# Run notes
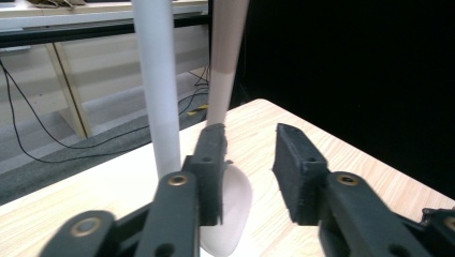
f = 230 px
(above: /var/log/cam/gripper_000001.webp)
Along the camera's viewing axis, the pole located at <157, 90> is 12.9 centimeters out.
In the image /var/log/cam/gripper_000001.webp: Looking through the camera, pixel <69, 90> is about 122.2 centimeters away.
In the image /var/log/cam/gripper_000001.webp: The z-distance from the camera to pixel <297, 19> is 106.8 centimeters.
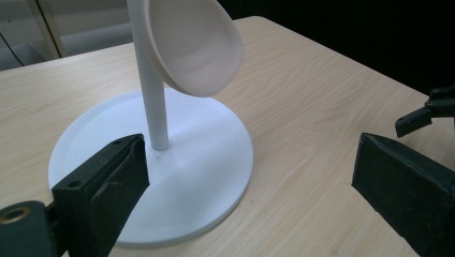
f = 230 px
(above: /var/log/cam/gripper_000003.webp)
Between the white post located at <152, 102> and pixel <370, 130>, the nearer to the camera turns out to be the white post located at <152, 102>.
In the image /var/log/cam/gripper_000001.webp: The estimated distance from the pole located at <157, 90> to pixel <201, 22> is 127.3 centimeters.
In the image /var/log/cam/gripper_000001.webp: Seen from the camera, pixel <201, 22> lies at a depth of 126.6 centimeters.
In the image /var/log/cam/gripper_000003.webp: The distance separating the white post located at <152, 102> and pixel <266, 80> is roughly 24.1 centimeters.
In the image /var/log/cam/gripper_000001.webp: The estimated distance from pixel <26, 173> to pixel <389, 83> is 172.5 centimeters.
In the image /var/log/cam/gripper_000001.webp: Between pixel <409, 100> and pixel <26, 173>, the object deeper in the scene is pixel <26, 173>.
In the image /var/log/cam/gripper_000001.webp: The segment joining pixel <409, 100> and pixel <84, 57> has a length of 148.9 centimeters.
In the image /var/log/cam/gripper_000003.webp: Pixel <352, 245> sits 21.7 centimeters from the camera.
